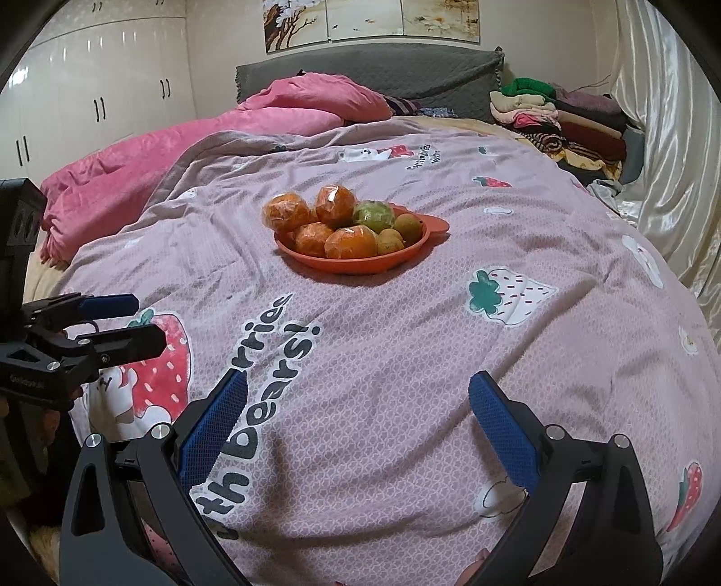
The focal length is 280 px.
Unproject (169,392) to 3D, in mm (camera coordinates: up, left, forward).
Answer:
(-65, 128, 149)

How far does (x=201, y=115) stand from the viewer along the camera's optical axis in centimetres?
204.1

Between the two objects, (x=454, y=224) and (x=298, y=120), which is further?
(x=298, y=120)

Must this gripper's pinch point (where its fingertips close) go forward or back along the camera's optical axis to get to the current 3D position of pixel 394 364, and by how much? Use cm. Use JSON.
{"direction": "forward", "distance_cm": 2.6}

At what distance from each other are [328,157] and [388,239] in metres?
0.367

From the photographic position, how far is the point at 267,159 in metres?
0.487

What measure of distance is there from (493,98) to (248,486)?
2.193 m

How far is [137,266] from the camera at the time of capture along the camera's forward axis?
0.821 feet

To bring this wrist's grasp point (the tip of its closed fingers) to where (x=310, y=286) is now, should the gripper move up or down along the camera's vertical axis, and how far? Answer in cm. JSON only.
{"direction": "up", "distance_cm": 4.5}

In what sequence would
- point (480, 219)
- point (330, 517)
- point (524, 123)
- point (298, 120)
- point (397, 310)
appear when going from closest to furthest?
point (330, 517)
point (397, 310)
point (480, 219)
point (298, 120)
point (524, 123)

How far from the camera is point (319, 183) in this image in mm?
379

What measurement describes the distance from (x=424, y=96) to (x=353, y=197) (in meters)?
1.923

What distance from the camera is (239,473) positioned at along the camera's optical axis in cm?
11.4

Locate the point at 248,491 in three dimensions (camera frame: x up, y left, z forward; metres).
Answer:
(-0.099, 0.055, 0.108)

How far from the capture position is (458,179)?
1.235 ft

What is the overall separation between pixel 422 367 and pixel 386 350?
25 millimetres

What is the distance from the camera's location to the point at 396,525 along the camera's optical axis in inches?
3.52

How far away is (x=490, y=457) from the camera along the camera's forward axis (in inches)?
4.13

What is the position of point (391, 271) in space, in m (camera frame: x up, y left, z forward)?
(0.020, -0.027, 0.212)

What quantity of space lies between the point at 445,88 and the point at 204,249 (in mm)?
2024

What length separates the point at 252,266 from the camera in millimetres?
243

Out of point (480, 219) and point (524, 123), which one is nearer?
point (480, 219)

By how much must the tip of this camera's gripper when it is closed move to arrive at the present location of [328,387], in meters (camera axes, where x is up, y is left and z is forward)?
(-0.014, 0.017, 0.020)

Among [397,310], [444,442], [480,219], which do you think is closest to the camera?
[444,442]

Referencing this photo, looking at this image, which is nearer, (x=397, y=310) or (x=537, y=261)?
(x=397, y=310)

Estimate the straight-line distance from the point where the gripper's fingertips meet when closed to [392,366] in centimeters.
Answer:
3.1

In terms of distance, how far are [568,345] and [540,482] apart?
0.136 meters
